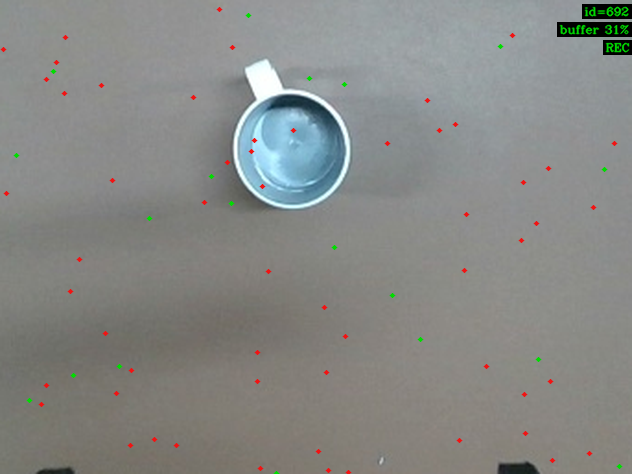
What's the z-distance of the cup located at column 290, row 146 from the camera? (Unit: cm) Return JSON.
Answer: {"estimate_cm": 57.8}
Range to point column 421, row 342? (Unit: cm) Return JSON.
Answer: {"estimate_cm": 61.8}
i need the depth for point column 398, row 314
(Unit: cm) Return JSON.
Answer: {"estimate_cm": 61.4}
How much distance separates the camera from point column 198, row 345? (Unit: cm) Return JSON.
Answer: {"estimate_cm": 62.0}
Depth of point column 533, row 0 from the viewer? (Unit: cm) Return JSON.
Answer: {"estimate_cm": 56.5}
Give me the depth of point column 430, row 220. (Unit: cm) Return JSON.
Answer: {"estimate_cm": 59.9}
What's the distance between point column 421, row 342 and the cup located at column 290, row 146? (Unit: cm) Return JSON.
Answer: {"estimate_cm": 20.2}
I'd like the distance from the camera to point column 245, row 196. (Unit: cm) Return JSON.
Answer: {"estimate_cm": 59.7}
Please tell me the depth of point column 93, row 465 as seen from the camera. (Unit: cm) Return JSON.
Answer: {"estimate_cm": 64.1}
